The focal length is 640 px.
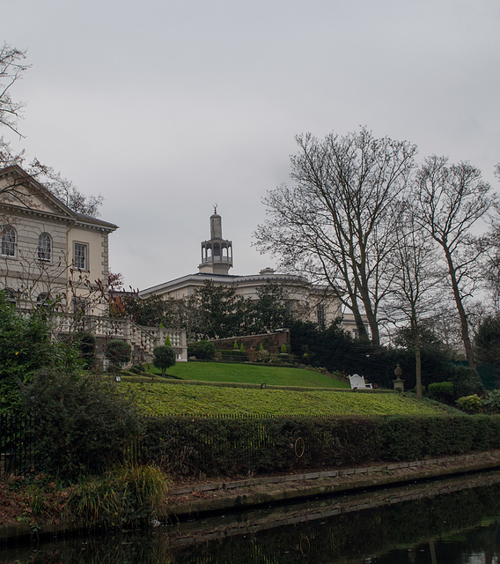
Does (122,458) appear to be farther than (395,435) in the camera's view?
No

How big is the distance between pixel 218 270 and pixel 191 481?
55836mm

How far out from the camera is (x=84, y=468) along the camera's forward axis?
11.4 meters

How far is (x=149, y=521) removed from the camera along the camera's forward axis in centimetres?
1108

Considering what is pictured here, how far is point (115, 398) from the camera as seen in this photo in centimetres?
1238

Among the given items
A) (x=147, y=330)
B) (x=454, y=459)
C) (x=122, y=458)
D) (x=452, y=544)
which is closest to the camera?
(x=452, y=544)

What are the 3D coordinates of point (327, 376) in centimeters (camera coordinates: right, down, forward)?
(436, 530, 3584)

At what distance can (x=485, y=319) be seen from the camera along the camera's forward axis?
39.2 metres

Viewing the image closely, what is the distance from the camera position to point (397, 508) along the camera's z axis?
42.0 feet

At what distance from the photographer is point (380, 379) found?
3781 cm

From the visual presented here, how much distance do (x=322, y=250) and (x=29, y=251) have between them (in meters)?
16.7

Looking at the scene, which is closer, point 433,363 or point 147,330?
point 147,330

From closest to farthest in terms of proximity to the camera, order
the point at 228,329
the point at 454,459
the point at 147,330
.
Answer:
the point at 454,459, the point at 147,330, the point at 228,329

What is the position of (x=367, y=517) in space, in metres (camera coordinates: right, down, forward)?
(2.14, 4.28, 11.65)

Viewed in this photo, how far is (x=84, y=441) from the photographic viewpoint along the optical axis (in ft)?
37.4

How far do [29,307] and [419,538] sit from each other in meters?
20.9

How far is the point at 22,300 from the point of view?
2648 cm

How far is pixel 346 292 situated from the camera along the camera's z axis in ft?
121

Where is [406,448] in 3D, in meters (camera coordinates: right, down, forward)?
(4.53, 4.84, 18.56)

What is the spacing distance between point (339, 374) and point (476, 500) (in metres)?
23.5

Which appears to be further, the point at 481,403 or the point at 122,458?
the point at 481,403

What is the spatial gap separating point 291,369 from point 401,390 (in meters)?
5.89

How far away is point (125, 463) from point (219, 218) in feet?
195
